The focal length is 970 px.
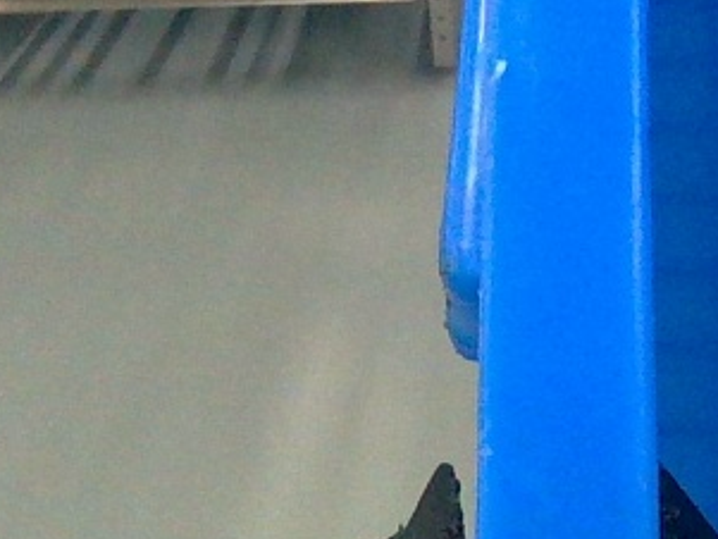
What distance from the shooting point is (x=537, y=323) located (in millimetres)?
82

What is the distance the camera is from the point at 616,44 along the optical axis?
9.1 centimetres

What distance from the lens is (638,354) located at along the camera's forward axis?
0.079 meters

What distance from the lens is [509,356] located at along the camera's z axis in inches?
3.19

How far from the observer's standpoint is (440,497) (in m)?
0.087

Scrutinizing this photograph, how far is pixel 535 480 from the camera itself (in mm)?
77

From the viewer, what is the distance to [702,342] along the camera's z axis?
237mm
